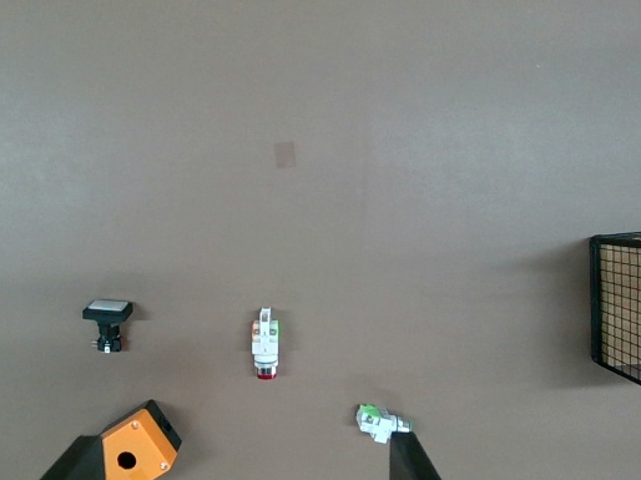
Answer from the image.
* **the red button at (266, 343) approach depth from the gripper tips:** 392mm
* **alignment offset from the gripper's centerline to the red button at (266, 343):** 7mm left, 66mm down
